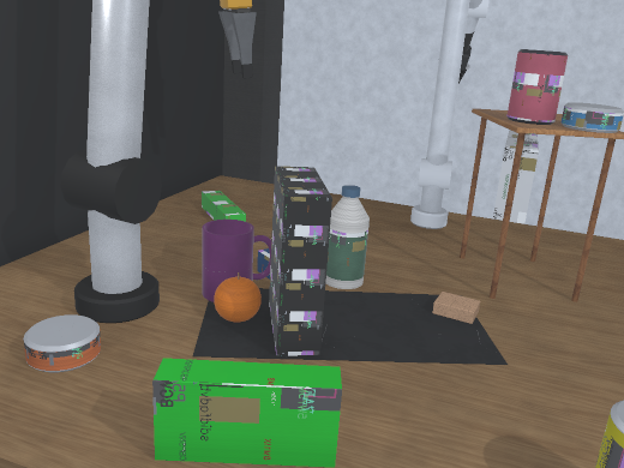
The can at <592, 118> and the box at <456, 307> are 34.6 centimeters apart.
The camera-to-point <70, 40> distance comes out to 99.7 centimeters.
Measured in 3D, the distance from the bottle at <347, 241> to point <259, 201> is 51.9 centimeters.
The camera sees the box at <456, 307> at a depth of 85.8 centimeters.
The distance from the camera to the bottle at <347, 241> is 91.7 centimeters.
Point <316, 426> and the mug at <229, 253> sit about 35.8 centimeters from each other.
